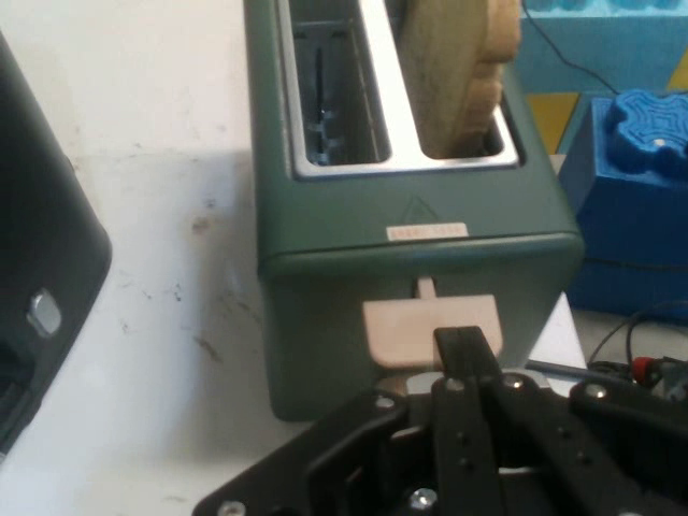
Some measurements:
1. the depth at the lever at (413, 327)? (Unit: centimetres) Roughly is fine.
Estimated at 24 cm.
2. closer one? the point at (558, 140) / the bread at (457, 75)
That's the bread at (457, 75).
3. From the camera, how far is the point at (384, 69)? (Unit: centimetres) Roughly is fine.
Close to 30 cm.
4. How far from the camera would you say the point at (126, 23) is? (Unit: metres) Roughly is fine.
I'd estimate 0.55 m.
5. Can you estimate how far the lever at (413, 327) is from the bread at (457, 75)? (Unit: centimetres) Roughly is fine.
I'd say 12 cm.
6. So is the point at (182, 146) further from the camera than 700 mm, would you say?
No
